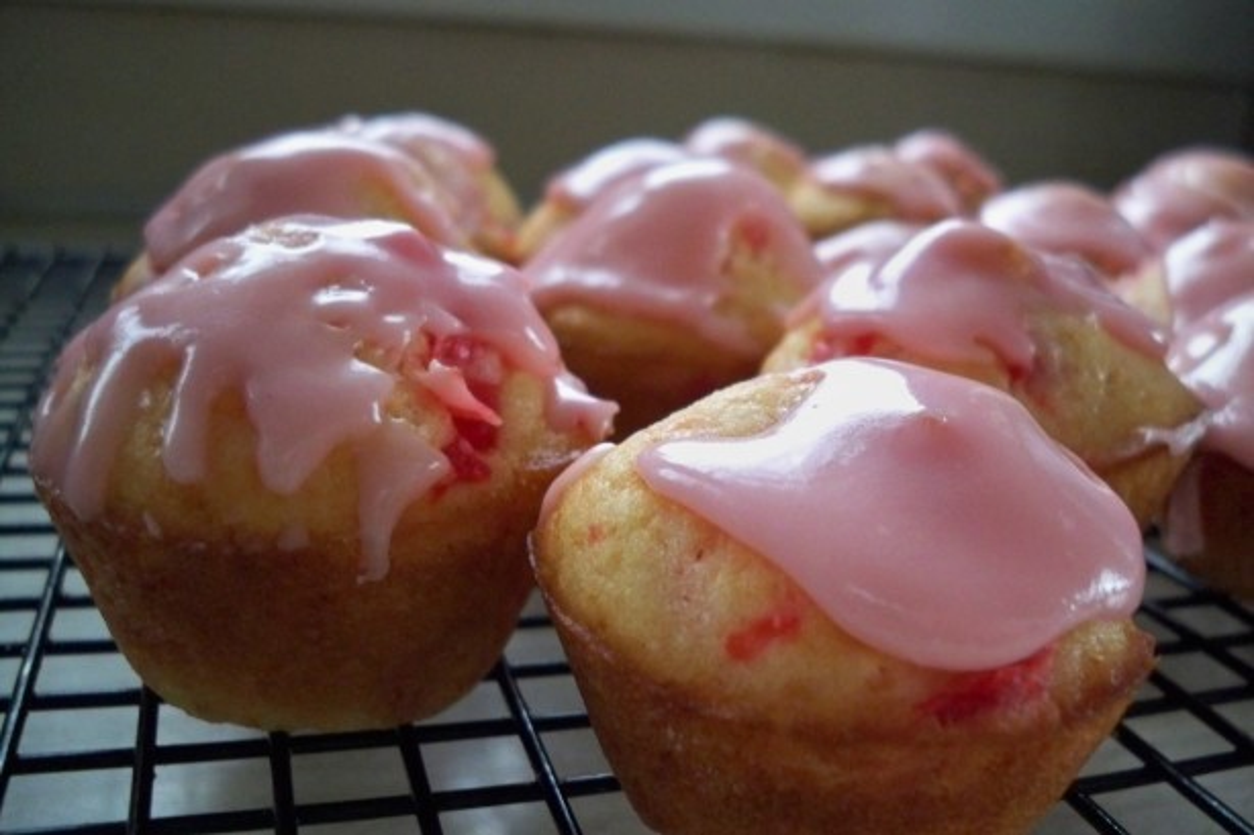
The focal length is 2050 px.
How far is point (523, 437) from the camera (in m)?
0.179
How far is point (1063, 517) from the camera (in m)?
0.155
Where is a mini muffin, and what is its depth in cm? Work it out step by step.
Location: (309, 472)
Endpoints: (88, 586), (554, 346)
Size in pixels = sqrt((554 - 88)**2 + (586 - 346)**2) = 524 px
Physical size ~ 4.4 cm
Distance from the camera = focal length * physical size / size in pixels = 2050 * 4.4 / 524 = 17.2 cm
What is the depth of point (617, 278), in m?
0.220
